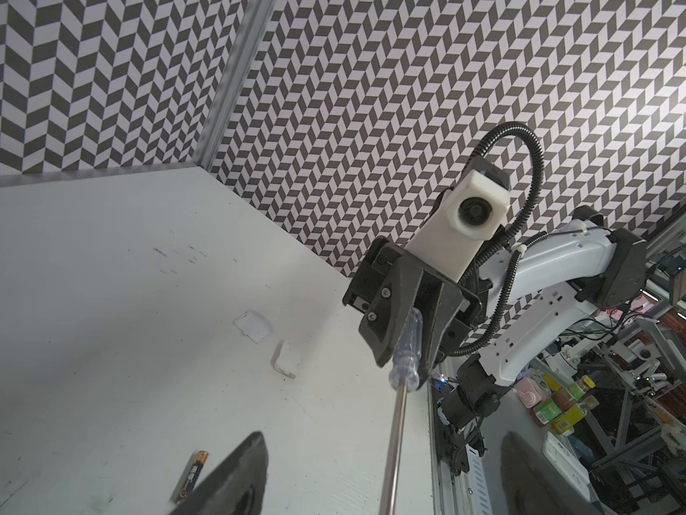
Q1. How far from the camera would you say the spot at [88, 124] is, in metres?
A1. Relative to the camera, the spot at [88, 124] sits at a depth of 0.522 metres.

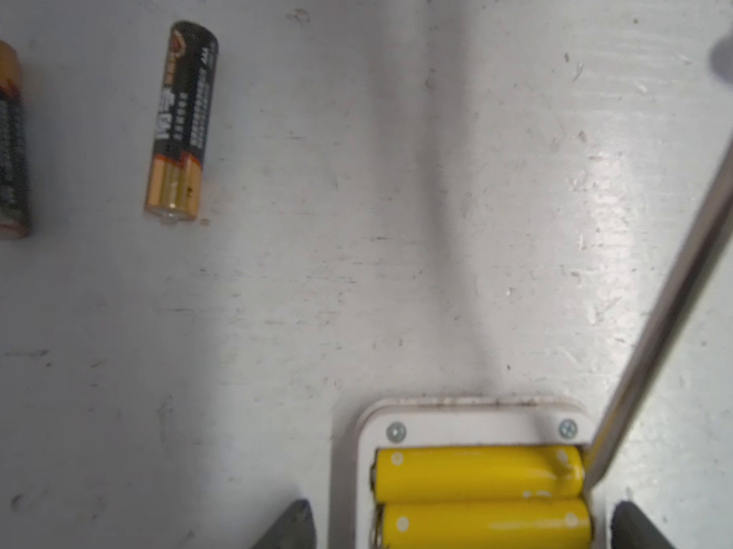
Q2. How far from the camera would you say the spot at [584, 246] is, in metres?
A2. Relative to the camera, the spot at [584, 246] sits at a depth of 0.102 metres.

